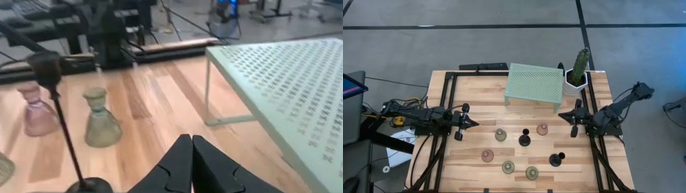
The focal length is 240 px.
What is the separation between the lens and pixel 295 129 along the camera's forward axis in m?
0.20

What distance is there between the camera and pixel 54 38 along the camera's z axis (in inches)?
39.04

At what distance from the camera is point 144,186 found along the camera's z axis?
0.202 feet

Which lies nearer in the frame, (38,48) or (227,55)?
(227,55)

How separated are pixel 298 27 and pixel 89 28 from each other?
4.11 metres

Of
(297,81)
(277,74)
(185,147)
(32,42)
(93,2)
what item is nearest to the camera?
(185,147)

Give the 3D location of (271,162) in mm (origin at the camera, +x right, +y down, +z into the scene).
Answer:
(156, 103, 377)

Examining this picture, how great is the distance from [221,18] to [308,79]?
372.0cm

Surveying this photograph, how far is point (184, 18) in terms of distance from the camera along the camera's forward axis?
154.14 inches

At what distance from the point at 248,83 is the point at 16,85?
627 millimetres

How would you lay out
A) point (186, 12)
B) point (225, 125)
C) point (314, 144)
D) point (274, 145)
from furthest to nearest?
1. point (186, 12)
2. point (225, 125)
3. point (274, 145)
4. point (314, 144)

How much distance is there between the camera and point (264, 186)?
0.06m

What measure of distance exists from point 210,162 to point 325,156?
0.450ft

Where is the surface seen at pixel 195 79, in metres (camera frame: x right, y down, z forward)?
(0.063, -0.045, 0.649)

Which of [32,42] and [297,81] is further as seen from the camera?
[32,42]

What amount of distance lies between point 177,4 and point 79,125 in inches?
169.47

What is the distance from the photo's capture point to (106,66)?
70.7cm

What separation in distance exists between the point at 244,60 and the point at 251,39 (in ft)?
10.90

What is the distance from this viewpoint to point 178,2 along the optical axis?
14.709 ft

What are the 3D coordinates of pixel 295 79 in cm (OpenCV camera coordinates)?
(14.4, -2.0, 28.4)

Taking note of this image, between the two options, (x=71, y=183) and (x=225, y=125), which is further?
(x=225, y=125)

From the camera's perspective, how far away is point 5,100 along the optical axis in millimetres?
577

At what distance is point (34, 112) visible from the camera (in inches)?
17.66
